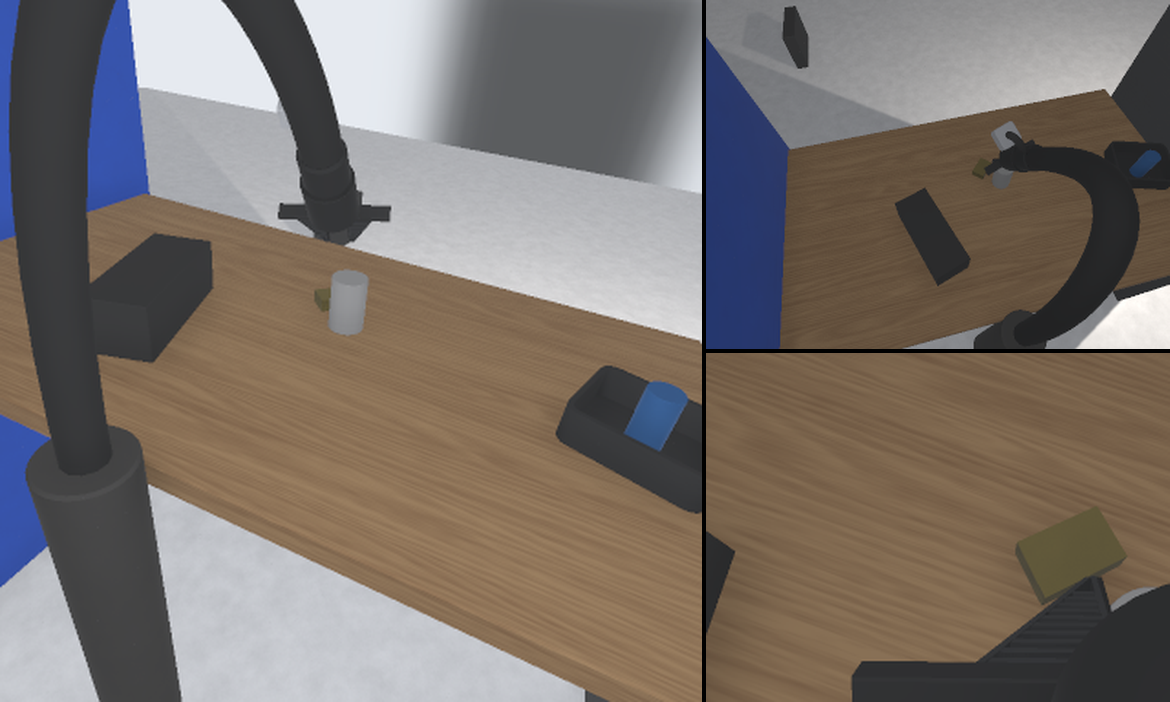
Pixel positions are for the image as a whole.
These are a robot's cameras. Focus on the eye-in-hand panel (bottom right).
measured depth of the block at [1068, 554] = 243 mm
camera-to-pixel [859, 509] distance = 284 mm
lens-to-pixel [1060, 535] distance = 247 mm
